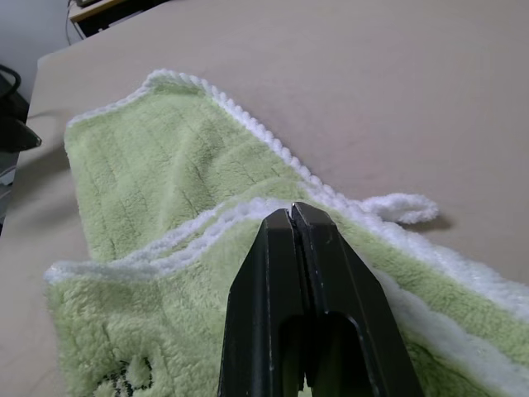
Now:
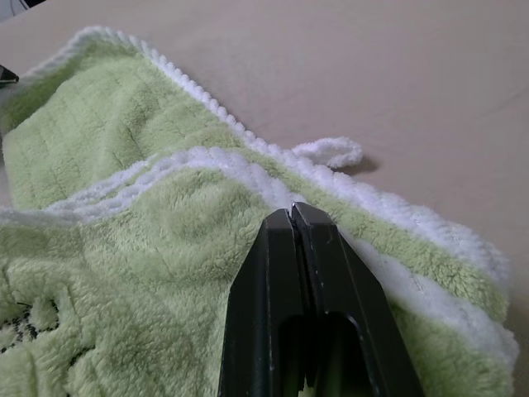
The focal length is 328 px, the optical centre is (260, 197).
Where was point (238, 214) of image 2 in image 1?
hidden
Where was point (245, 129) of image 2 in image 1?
[311, 174]
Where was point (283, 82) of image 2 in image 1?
[348, 126]
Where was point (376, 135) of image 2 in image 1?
[451, 192]
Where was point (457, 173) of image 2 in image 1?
out of view
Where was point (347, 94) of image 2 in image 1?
[417, 144]
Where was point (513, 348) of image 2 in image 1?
out of view
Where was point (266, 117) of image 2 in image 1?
[332, 163]
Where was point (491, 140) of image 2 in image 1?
out of view
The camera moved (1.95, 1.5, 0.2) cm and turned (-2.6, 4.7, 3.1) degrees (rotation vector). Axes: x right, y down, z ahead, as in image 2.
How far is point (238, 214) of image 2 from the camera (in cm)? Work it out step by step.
In image 1: hidden, so can't triangulate
Estimated depth ~ 10.0 cm
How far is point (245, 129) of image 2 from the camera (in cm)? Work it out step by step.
In image 1: (311, 174)
Lens distortion: small
Corrected for the turn = (311, 174) rotated by (2.6, -4.7, -3.1) degrees = (282, 157)
Parallax in x = 282 - 245 = 37 px
Pixels from centre = 282 - 260 = 22 px
Depth = (focal length * move right - pixels from centre * move ahead) / parallax = (328 * 1.95 - 22 * 0.2) / 37 = (639.6 - 4.4) / 37 = 635.2 / 37 = 17.2 cm
